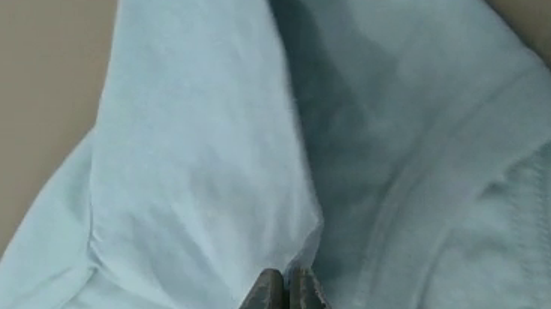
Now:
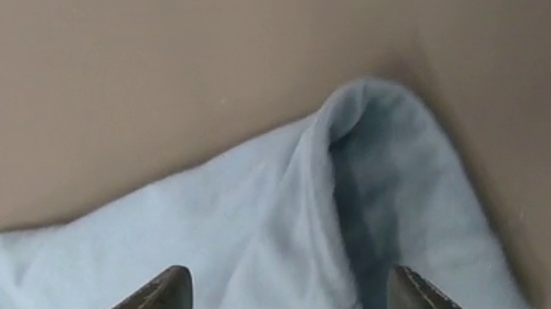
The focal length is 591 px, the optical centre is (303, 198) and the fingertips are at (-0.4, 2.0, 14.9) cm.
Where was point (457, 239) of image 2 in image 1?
[485, 64]
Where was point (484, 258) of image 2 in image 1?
[525, 76]
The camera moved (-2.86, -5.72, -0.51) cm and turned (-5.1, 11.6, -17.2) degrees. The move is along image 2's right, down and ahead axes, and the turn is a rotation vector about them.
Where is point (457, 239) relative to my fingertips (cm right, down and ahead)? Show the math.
Match in image 1: (485, 64)
Lens distortion: small
With the camera's turn undone = (485, 64) rotated by (5.1, -11.6, 17.2) degrees = (402, 57)
Parallax in y = 57 - 239 = -182 px
Pixels from centre = 57 - 198 = -141 px
Depth = (focal length * move down - pixels from centre * move ahead) / parallax = (591 * (-5.72) - (-141) * (-0.51)) / (-182) = (-3380.52 - 71.91) / (-182) = -3452.43 / (-182) = 19.0 cm
Right of the camera = (x - centre x) * depth / focal length = (457 - 303) * 19.0 / 591 = 5.0 cm
Down from the camera = (y - centre y) * depth / focal length = (239 - 198) * 19.0 / 591 = 1.3 cm
Offset = (right, down, depth) - fingertips = (5.0, 1.3, 19.0) - (-0.4, 2.0, 14.9) = (5.4, -0.7, 4.1) cm
Is that point where the fingertips would close? no
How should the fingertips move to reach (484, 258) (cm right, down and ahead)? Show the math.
Match in image 1: (525, 76)
Lens distortion: small
With the camera's turn undone = (525, 76) rotated by (5.1, -11.6, 17.2) degrees = (433, 81)
Parallax in y = 81 - 258 = -177 px
Pixels from centre = 81 - 198 = -117 px
Depth = (focal length * move down - pixels from centre * move ahead) / parallax = (591 * (-5.72) - (-117) * (-0.51)) / (-177) = (-3380.52 - 59.67) / (-177) = -3440.19 / (-177) = 19.4 cm
Right of the camera = (x - centre x) * depth / focal length = (484 - 303) * 19.4 / 591 = 5.9 cm
Down from the camera = (y - centre y) * depth / focal length = (258 - 198) * 19.4 / 591 = 2.0 cm
Offset = (right, down, depth) - fingertips = (5.9, 2.0, 19.4) - (-0.4, 2.0, 14.9) = (6.3, 0.0, 4.5) cm
Is that point where the fingertips would close? no
